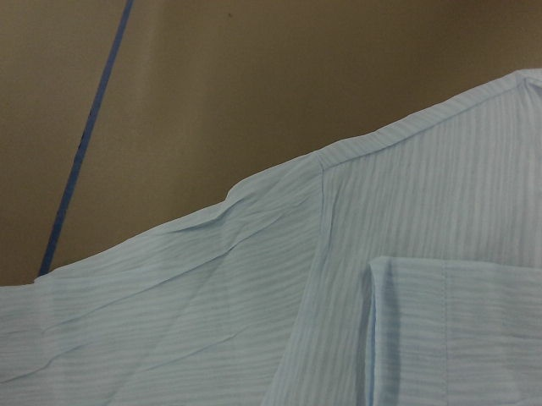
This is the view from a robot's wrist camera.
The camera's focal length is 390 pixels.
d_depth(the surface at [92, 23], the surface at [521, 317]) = 20 cm.
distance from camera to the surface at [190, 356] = 26 cm.
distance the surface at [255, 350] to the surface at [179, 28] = 29 cm.
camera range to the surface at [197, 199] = 30 cm.
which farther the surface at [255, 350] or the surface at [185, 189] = The surface at [185, 189].
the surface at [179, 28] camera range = 36 cm.
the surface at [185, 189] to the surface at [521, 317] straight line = 23 cm.
